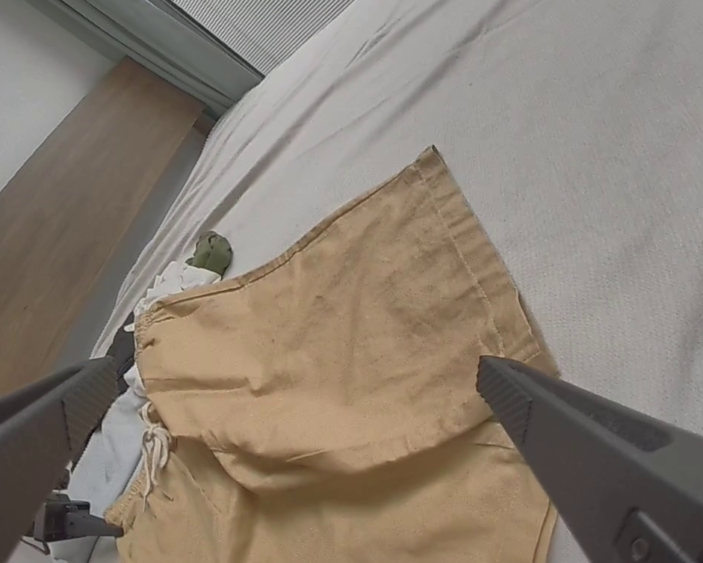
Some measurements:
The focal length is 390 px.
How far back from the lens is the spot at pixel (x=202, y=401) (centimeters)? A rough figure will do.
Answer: The spot at pixel (x=202, y=401) sits about 38cm away.
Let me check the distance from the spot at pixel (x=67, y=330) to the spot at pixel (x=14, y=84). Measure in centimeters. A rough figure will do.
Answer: Approximately 88cm.
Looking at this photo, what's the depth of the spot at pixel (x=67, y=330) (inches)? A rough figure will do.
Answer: I'd say 37in.
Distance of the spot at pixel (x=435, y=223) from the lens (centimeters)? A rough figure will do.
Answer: Looks like 31cm.
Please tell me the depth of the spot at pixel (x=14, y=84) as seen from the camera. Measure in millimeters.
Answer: It's 908mm away.
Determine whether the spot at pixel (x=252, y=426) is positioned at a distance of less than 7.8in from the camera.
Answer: no
